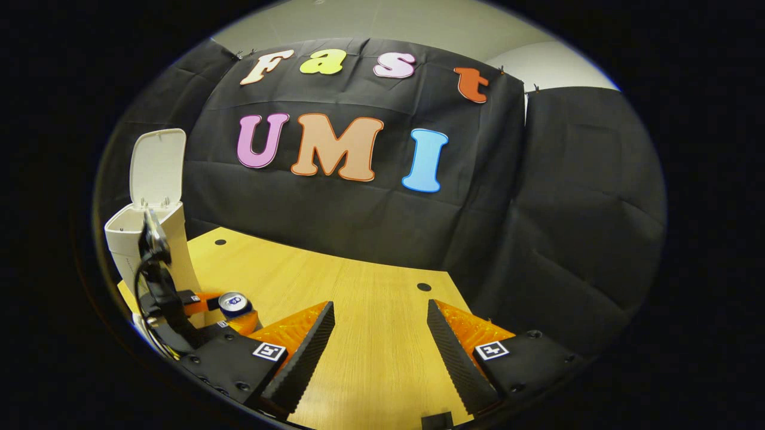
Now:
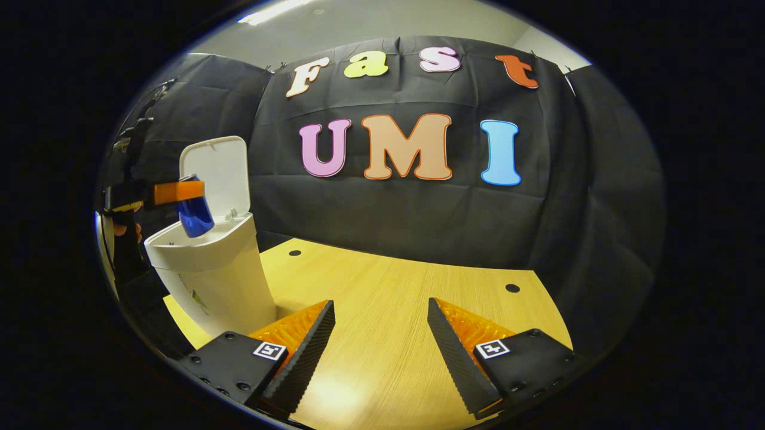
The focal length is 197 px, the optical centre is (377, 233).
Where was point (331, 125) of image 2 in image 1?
[270, 118]
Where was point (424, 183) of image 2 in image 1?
[347, 182]
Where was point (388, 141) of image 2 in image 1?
[319, 139]
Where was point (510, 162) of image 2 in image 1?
[432, 170]
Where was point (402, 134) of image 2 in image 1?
[333, 134]
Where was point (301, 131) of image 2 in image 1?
[242, 121]
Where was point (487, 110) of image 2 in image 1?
[422, 119]
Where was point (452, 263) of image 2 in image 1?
[367, 259]
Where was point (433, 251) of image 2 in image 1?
[349, 247]
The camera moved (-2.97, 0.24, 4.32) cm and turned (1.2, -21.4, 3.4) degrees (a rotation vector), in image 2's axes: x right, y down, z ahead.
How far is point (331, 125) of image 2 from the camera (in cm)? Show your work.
Same point in image 1: (270, 118)
Lens distortion: too large to triangulate
Depth by eye ≈ 72.9 cm
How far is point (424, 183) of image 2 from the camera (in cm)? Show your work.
Same point in image 1: (347, 182)
Lens distortion: too large to triangulate
Depth by eye ≈ 67.6 cm
